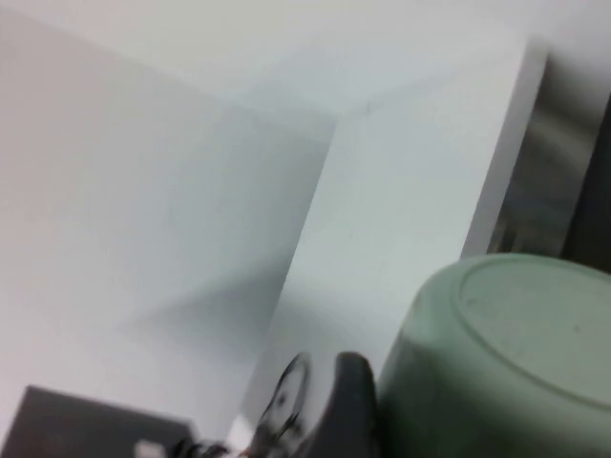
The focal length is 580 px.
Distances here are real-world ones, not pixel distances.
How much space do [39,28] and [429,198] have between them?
72.7 cm

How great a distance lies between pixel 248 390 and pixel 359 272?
0.441m

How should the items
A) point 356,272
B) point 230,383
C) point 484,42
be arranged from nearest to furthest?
1. point 484,42
2. point 356,272
3. point 230,383

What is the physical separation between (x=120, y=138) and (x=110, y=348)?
1.268 feet

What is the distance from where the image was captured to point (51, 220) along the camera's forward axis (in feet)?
3.345

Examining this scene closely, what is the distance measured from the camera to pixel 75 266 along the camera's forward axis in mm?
1039

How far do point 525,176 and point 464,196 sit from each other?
13.2cm

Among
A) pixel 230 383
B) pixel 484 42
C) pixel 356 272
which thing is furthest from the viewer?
pixel 230 383

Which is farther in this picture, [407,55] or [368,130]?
[368,130]

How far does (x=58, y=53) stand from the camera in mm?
1010

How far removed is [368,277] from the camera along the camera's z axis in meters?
0.866

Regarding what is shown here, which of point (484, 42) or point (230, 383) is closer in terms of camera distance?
point (484, 42)

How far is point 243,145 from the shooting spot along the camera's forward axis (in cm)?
114.7

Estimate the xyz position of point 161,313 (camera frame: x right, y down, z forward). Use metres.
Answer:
(-0.260, 0.148, 1.104)

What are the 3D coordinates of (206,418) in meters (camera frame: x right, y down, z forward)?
(-0.181, 0.361, 1.146)

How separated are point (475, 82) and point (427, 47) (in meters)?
0.078

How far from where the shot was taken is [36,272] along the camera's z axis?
1015 millimetres

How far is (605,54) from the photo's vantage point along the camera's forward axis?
2.084 feet

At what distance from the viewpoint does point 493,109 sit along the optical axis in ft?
2.305

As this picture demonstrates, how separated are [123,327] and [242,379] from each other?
0.866ft

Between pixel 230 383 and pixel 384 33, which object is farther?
pixel 230 383

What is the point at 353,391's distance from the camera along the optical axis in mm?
95

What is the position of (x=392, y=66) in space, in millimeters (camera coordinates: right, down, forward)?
(134, -241, 820)
